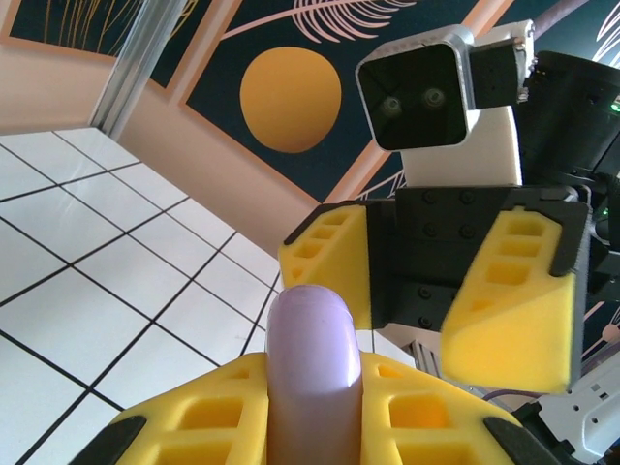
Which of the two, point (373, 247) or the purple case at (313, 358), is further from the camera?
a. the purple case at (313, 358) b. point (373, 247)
b.
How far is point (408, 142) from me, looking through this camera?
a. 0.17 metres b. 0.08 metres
a.
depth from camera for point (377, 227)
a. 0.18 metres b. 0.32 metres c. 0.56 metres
a.
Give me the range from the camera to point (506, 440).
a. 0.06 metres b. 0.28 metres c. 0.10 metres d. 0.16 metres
a.
